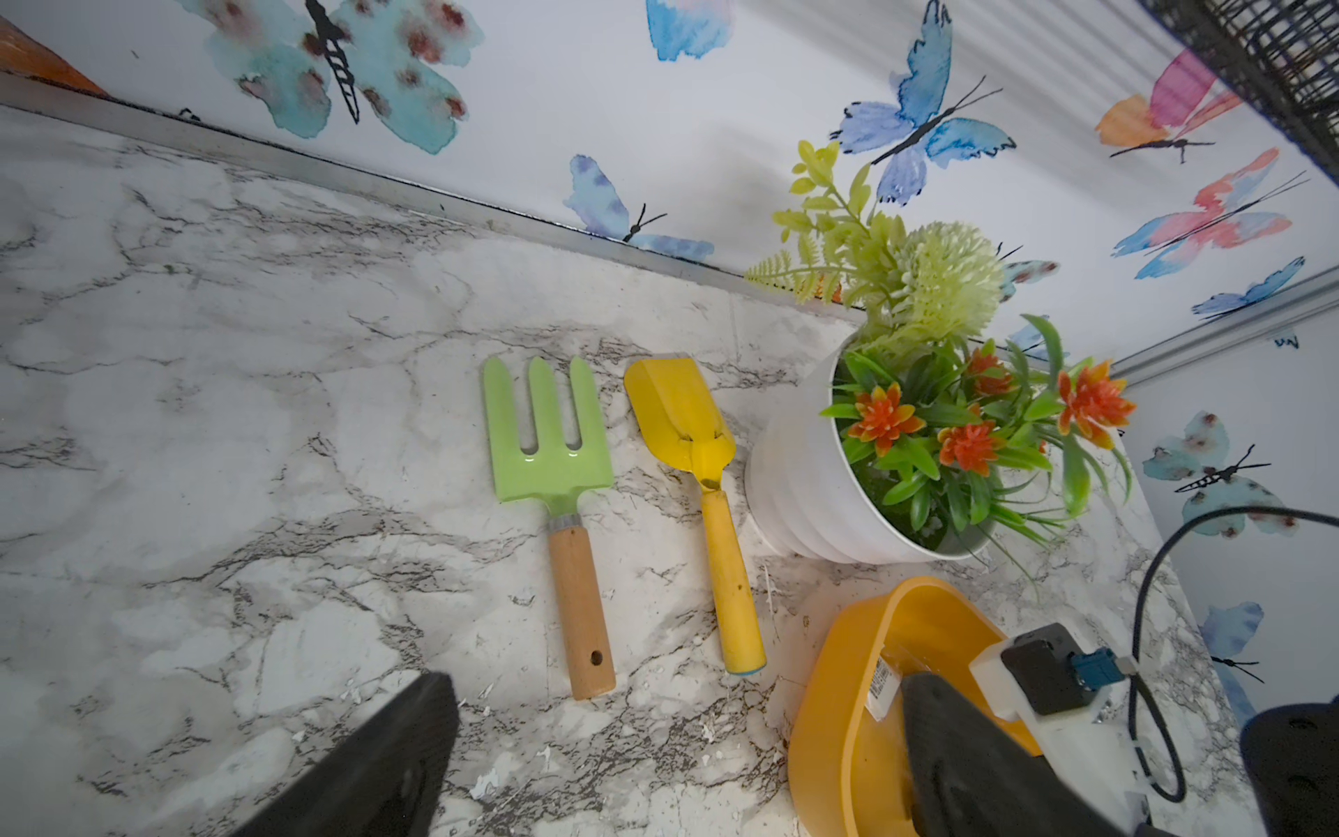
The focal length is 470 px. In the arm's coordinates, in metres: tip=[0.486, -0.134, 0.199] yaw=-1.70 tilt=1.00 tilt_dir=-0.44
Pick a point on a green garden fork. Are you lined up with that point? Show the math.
Green garden fork: at (545, 434)
Where the gripper would land if lowered vertically: (525, 680)
Error right in the picture ≈ -0.006 m (measured in the arm's xy plane; from this camera angle, the point appears right of the landing spot)
Error up in the picture ≈ 0.127 m
Picture right, in the arm's axes = (cos(yaw), sin(yaw)) = (cos(-1.70), sin(-1.70)) = (-0.129, -0.992)
Picture up, in the arm's axes = (-sin(yaw), cos(yaw)) = (0.992, -0.129)
Move = error right · picture right + error up · picture up = -0.006 · (-0.129, -0.992) + 0.127 · (0.992, -0.129) = (0.127, -0.010) m
Target = tip + move = (0.486, -0.134) + (0.127, -0.010) = (0.613, -0.144) m
Distance to move = √(0.127² + (-0.010)²) = 0.127 m
Lined up (within 0.02 m)? 0.127 ≥ 0.02, so no
